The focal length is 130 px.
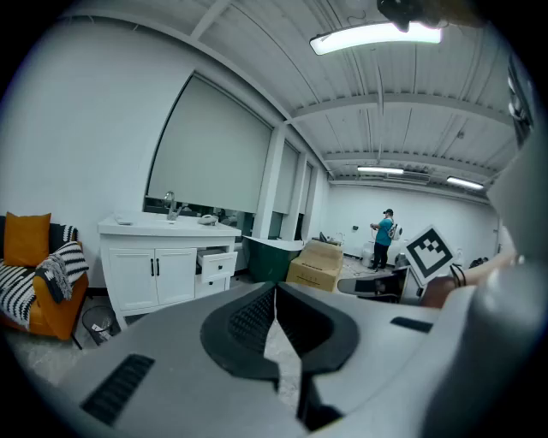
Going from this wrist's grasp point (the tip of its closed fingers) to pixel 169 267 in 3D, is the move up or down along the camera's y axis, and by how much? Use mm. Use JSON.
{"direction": "down", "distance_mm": 288}

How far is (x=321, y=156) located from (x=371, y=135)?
4.683 feet

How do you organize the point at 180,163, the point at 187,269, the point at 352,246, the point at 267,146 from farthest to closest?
the point at 352,246
the point at 267,146
the point at 180,163
the point at 187,269

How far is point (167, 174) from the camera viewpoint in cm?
112.5

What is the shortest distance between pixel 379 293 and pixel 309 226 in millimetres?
3581

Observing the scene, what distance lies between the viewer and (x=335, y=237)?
13.899 ft

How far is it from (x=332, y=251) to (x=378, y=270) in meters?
2.485

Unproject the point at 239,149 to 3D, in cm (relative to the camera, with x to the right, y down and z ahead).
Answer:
(-52.4, -104.8, 177.5)

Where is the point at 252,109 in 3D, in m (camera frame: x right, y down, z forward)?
(-0.367, -1.820, 1.769)

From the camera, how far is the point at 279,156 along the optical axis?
227.1 cm

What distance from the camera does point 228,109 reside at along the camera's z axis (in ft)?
4.848

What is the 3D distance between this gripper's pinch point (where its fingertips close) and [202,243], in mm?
999

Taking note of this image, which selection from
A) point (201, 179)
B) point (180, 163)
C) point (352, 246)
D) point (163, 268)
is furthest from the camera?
point (352, 246)

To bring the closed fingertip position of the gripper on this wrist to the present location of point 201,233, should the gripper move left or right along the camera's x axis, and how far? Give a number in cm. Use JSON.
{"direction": "left", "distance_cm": 53.9}

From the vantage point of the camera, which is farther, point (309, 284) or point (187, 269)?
point (309, 284)

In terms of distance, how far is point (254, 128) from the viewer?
1.912 meters

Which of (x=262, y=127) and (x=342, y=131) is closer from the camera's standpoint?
(x=262, y=127)

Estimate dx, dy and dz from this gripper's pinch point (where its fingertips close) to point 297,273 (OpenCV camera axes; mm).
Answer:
(278, 617, 1397)

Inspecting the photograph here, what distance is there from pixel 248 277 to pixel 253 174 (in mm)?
1656

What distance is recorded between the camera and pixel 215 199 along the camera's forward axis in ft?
5.351

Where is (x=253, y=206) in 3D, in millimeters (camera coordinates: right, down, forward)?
(-348, -210, 2188)

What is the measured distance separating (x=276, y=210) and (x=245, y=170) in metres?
1.100

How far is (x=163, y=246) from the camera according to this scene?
698mm

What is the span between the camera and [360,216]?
411.4 centimetres

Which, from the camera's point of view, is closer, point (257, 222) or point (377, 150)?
point (257, 222)

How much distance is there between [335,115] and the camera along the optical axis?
1.918m

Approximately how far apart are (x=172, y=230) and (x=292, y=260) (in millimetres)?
1342
